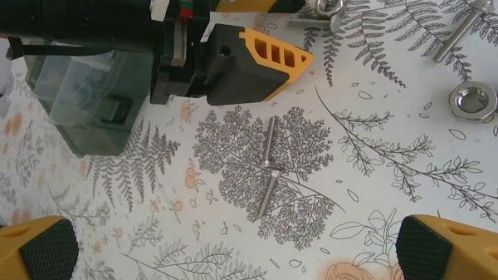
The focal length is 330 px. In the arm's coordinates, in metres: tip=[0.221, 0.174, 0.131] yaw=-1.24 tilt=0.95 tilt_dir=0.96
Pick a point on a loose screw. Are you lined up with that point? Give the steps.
Loose screw: at (463, 29)
Where the gripper would land if lowered straight down: (371, 215)
Gap right in the picture ~ 0.058 m
Gap up in the picture ~ 0.092 m
Picture right, in the arm's axes = (cos(yaw), sin(yaw)) = (cos(-1.24), sin(-1.24)) = (0.325, -0.946)
Picture up, in the arm's axes = (-sin(yaw), cos(yaw)) = (0.946, 0.325)
Move = gap right * picture right + gap up * picture up = 0.058 * (0.325, -0.946) + 0.092 * (0.946, 0.325) = (0.106, -0.025) m
Target = tip + move = (0.221, 0.174) + (0.106, -0.025) = (0.327, 0.149) m
Distance to move = sqrt(0.106**2 + (-0.025)**2) = 0.109 m
Lined up (within 0.02 m)? 0.109 >= 0.02, so no
